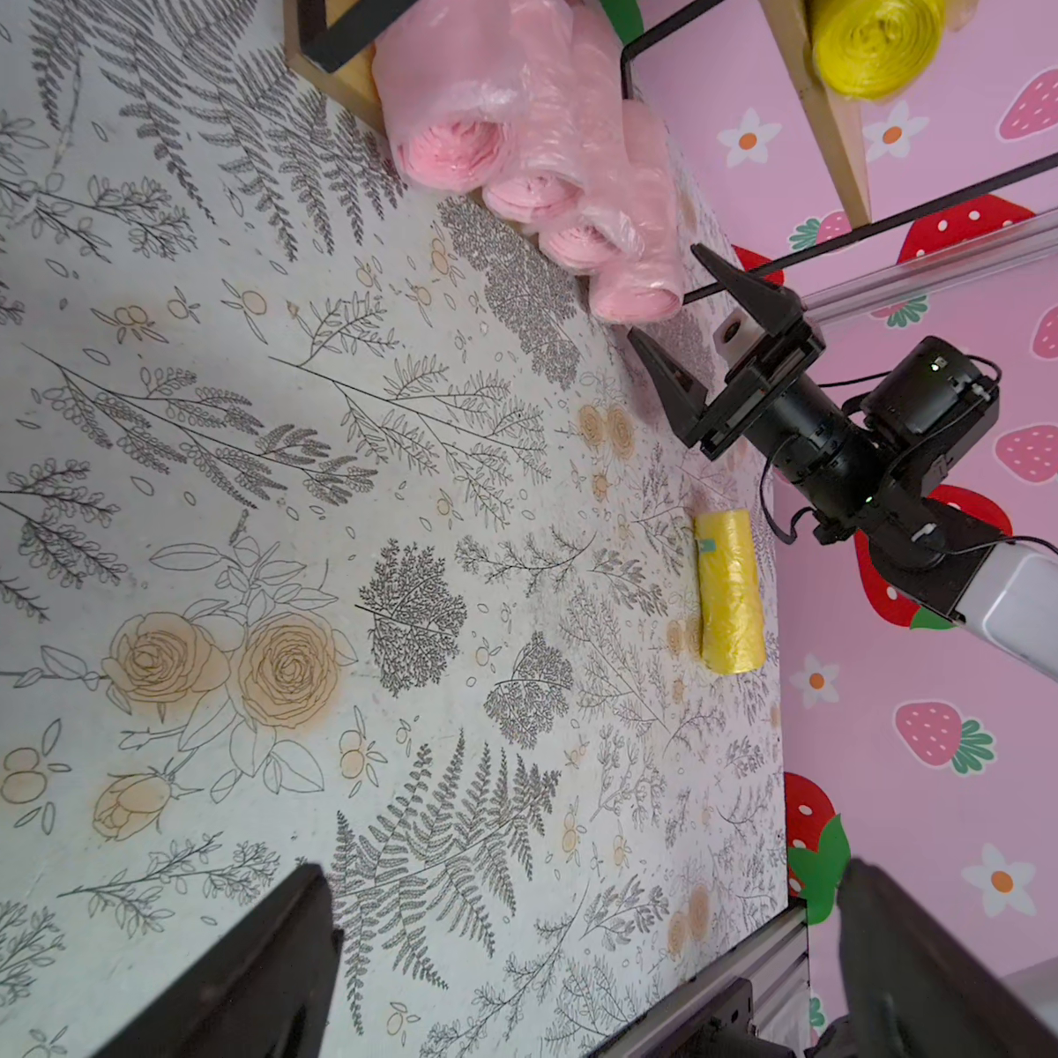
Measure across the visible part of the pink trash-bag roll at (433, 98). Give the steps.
True span ≈ 5.8 cm
Opposite edges: (383, 110), (522, 77)
Span in pixels = √((522 - 383)² + (110 - 77)²) = 143 px
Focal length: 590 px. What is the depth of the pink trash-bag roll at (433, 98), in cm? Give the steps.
Distance from the camera = focal length · true span / span in pixels = 590 · 5.8 / 143 = 23.9 cm
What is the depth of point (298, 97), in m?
0.24
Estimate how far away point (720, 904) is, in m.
0.49
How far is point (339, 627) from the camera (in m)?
0.23
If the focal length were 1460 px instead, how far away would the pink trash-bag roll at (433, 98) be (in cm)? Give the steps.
Distance from the camera = focal length · true span / span in pixels = 1460 · 5.8 / 143 = 59.2 cm
